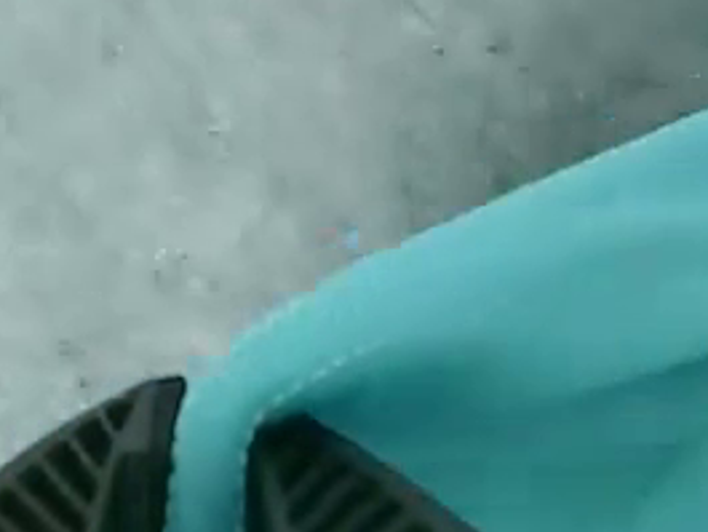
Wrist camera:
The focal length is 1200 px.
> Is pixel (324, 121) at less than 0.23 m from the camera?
No
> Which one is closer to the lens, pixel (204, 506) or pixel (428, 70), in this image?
Pixel (204, 506)
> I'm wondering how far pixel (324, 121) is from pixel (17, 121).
0.092 m
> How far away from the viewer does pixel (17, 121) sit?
0.335 m
